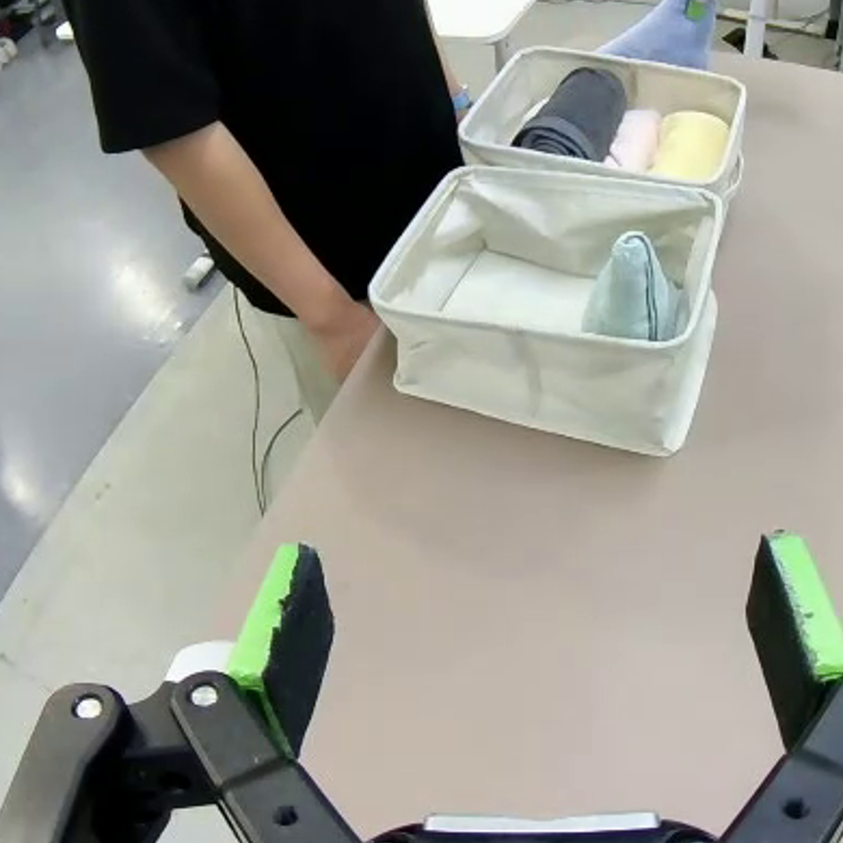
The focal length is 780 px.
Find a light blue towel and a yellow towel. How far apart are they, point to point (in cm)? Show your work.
Light blue towel: pixel (636, 301), depth ~ 58.8 cm
Yellow towel: pixel (692, 139), depth ~ 83.8 cm
Offset in the image plane ~ 22.3 cm
Depth offset = 83.8 - 58.8 = 25.0 cm
Distance = sqrt(offset in the image plane**2 + depth offset**2) = sqrt(22.3**2 + 25.0**2) = 33.5 cm
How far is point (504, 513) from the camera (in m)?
0.650
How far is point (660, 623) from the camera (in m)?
0.577
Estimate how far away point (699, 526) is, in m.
0.630
